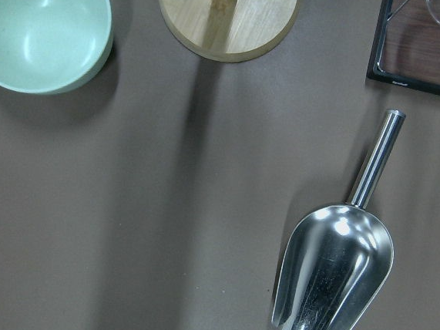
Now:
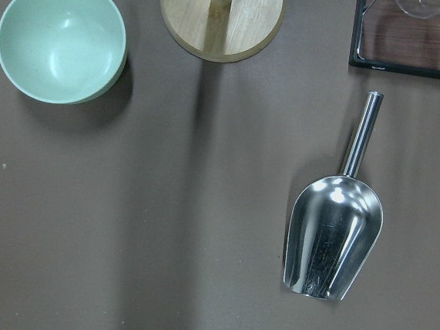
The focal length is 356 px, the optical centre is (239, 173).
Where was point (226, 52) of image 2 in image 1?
[227, 51]
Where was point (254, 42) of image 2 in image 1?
[261, 41]
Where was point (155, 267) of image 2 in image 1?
[125, 291]
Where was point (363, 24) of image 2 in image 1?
[386, 32]
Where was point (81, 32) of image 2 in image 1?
[63, 14]
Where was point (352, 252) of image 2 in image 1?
[354, 293]
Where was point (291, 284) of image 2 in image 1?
[280, 322]
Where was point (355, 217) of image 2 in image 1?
[361, 253]
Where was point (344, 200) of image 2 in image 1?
[349, 232]
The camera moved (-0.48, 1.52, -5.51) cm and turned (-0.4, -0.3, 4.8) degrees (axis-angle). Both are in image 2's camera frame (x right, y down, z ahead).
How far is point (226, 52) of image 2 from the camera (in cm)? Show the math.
Match in image 1: (227, 51)
Lens distortion: small
Corrected for the turn = (227, 51) rotated by (0.4, 0.3, -4.8) degrees = (219, 50)
Shift in x = 219 - 226 = -7 px, too small to triangulate
Depth by eye ≈ 42.1 cm
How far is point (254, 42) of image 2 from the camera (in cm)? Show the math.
Match in image 1: (261, 41)
Lens distortion: small
Corrected for the turn = (261, 41) rotated by (0.4, 0.3, -4.8) degrees = (252, 37)
Shift in y = 37 - 42 = -5 px, too small to triangulate
Depth by eye ≈ 42.2 cm
